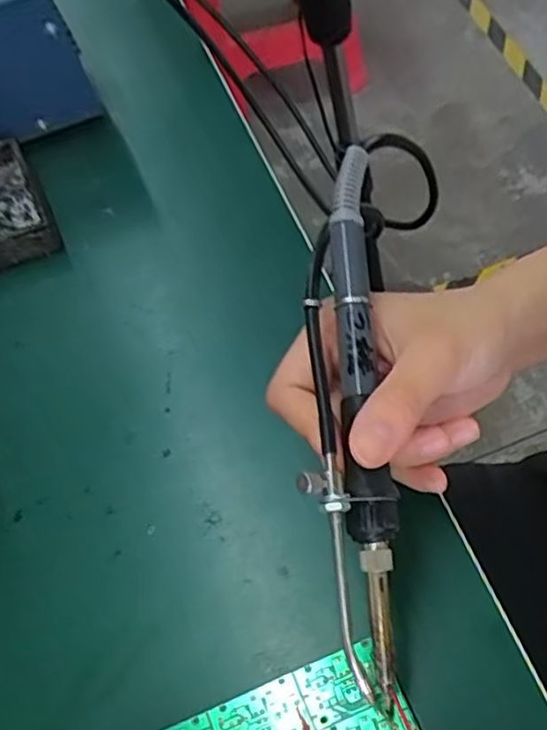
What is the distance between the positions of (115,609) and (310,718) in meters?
0.10

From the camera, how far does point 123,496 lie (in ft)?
1.07

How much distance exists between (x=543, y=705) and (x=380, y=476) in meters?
0.11

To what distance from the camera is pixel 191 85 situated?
513mm

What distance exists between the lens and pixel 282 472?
31.9cm

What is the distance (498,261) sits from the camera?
1450 mm

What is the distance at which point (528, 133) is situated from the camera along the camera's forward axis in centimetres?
165.8

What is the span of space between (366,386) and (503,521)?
25.6 cm

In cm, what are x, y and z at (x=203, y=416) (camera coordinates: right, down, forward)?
(-3.1, 2.8, 34.7)

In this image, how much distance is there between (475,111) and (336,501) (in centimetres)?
166.6

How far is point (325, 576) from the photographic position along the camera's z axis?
28.0cm

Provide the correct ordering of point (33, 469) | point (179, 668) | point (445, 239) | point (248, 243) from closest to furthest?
point (179, 668) < point (33, 469) < point (248, 243) < point (445, 239)

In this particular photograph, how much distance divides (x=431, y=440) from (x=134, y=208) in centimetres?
25.9

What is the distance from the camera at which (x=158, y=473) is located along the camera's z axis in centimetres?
33.1

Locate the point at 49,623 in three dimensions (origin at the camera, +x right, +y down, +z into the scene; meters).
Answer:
(-0.093, 0.110, 0.291)

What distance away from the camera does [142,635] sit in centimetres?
28.0

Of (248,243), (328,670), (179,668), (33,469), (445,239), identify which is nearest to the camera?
(328,670)

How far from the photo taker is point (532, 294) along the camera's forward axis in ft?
0.98

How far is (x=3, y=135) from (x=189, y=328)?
0.18 m

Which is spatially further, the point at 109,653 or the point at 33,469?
the point at 33,469

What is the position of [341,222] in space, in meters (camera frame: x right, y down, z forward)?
(0.028, -0.048, 0.275)

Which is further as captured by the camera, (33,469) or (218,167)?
(218,167)
